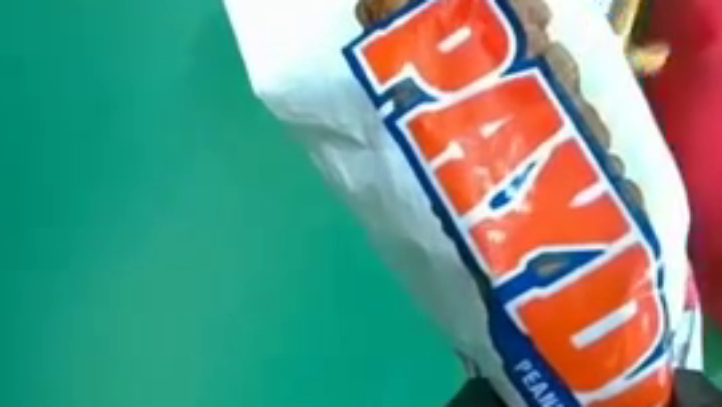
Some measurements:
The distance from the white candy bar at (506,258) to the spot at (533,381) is 1.3 cm.
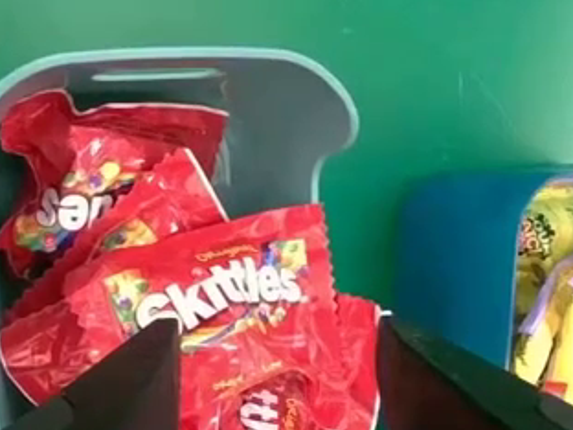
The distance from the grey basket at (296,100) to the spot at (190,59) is 4.2 cm.
